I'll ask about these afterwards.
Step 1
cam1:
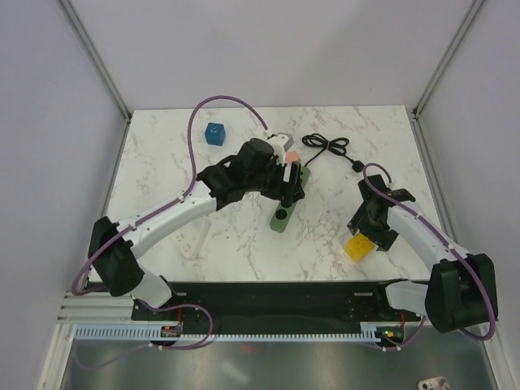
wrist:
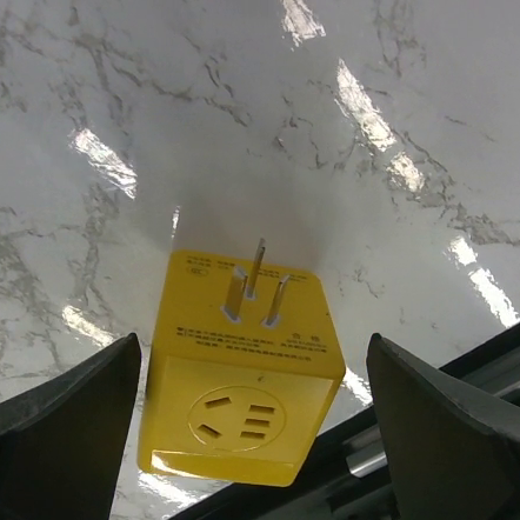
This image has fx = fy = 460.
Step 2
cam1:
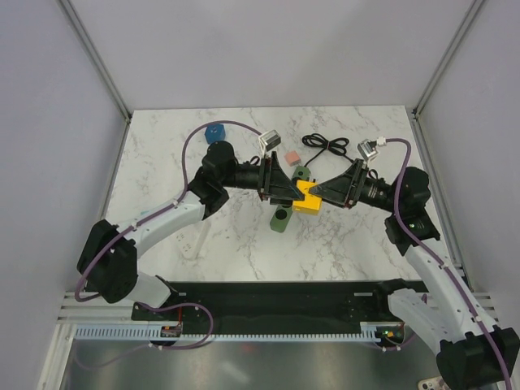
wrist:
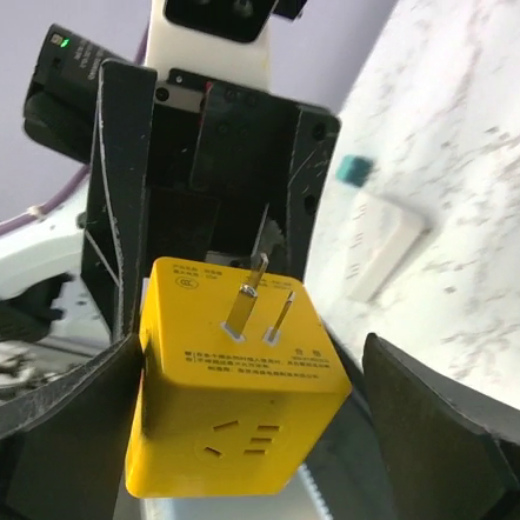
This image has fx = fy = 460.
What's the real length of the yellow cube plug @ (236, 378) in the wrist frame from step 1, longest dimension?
approx. 85 mm
